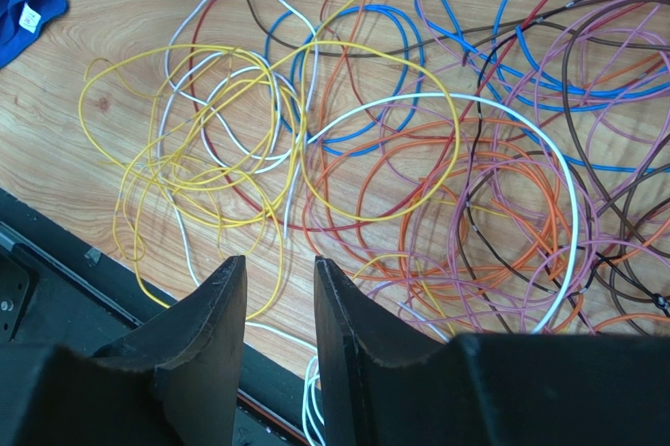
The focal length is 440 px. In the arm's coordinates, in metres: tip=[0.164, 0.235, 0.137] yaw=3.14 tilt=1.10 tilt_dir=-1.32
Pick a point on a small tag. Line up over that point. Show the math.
Small tag: pixel (28, 20)
Where the gripper would land: (377, 276)
Offset right in the image: about -0.326 m
Offset up in the image: about 0.254 m
Image right, in the arm's axes = (cos(yaw), sin(yaw)) = (cos(3.14), sin(3.14)) = (-1.000, 0.002)
Image up, in the arm's axes = (-sin(yaw), cos(yaw)) = (-0.002, -1.000)
Move = offset right * image right + offset up * image up = -0.326 * (-1.000, 0.002) + 0.254 * (-0.002, -1.000) = (0.325, -0.255) m
Goal = tip + move = (0.164, 0.235) + (0.325, -0.255) = (0.489, -0.020) m
Length of the move = sqrt(0.325^2 + (-0.255)^2) = 0.413 m
Lined up before moving (within 0.02 m)? 0.413 >= 0.02, so no
